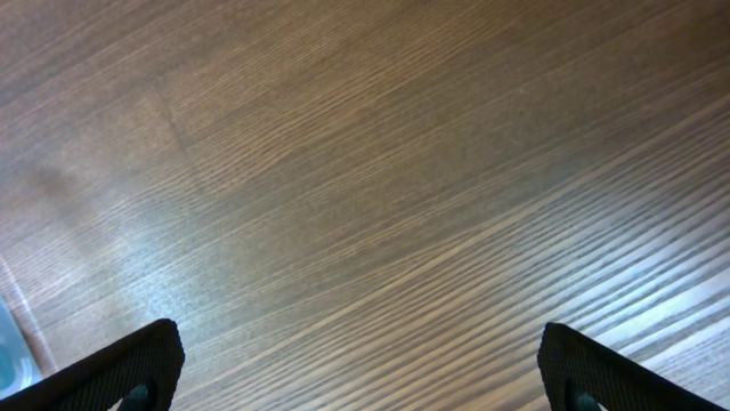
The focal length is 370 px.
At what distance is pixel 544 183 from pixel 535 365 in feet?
0.442

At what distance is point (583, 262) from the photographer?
0.268 meters

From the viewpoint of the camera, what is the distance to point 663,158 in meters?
0.264

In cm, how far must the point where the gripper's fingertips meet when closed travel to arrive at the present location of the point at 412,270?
18.5

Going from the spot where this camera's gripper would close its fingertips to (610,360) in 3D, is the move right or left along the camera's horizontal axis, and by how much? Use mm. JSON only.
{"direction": "right", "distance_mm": 48}

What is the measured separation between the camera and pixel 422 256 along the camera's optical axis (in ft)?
0.901

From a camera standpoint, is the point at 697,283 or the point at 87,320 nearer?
the point at 697,283

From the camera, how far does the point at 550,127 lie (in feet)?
0.879

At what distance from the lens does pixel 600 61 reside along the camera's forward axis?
0.869 ft

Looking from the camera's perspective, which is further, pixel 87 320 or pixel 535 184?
pixel 87 320

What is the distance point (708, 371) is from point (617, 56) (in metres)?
0.236

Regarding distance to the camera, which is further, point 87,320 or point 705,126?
point 87,320

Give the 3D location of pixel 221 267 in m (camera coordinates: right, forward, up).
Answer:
(-0.107, 0.283, -0.049)

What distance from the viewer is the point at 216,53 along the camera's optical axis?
0.281m

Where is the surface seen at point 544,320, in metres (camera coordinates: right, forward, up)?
(0.135, 0.270, -0.085)

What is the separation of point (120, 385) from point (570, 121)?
295 millimetres

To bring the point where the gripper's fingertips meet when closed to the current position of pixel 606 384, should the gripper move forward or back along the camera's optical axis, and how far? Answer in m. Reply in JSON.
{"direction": "back", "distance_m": 0.025}

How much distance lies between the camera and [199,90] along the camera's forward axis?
28.2 centimetres

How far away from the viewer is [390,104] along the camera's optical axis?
27.4 centimetres

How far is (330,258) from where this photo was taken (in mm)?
278

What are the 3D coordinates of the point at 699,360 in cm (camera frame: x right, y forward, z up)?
(24.4, 26.5, -11.2)

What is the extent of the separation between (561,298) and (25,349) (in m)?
0.419

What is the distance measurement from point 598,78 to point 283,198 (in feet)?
0.808

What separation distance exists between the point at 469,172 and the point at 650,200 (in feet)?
0.431

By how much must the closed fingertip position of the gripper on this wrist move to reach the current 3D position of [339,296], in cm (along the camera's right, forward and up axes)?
(-1.7, 18.4, -3.4)
